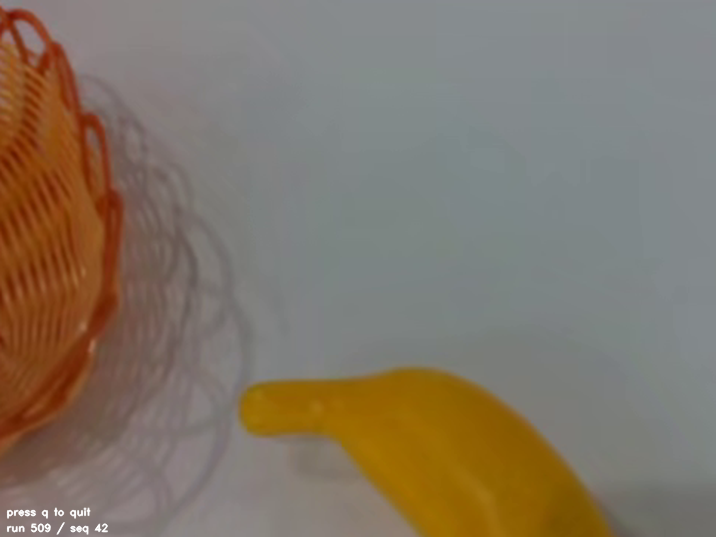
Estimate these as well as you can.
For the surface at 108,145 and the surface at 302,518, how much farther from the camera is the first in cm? 8 centimeters.
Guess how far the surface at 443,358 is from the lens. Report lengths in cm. 24 centimeters.
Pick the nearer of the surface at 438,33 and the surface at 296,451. The surface at 296,451.
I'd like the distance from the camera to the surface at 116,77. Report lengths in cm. 33 centimeters.
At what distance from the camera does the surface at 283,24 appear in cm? 33 centimeters.
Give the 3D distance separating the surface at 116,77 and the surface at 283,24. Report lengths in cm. 6 centimeters.
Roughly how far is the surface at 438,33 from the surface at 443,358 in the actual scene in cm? 13 centimeters.
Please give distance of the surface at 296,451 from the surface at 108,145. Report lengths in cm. 14 centimeters.
